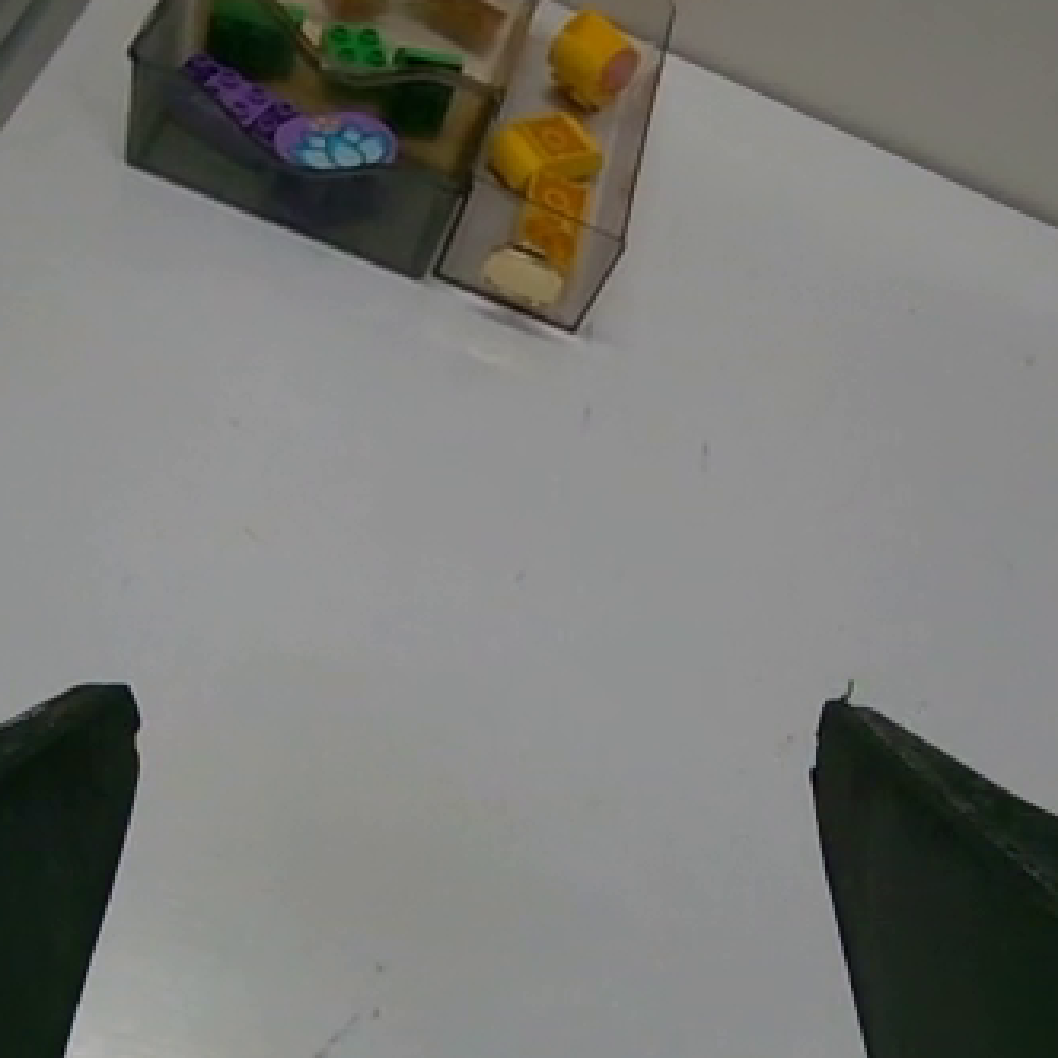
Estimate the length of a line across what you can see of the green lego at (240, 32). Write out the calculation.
Real span ≈ 4.4 cm
Edge pixels: (208, 25), (295, 44)
Apparent span = sqrt((295 - 208)^2 + (44 - 25)^2) = 89 px
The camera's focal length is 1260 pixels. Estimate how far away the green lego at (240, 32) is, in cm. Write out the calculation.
Depth = focal length * real span / apparent span = 1260 * 4.4 / 89 = 62.3 cm
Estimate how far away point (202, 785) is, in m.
0.459
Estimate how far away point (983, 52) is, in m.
0.760
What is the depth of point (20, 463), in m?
0.499
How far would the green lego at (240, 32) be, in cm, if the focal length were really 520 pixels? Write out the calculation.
Depth = focal length * real span / apparent span = 520 * 4.4 / 89 = 25.7 cm
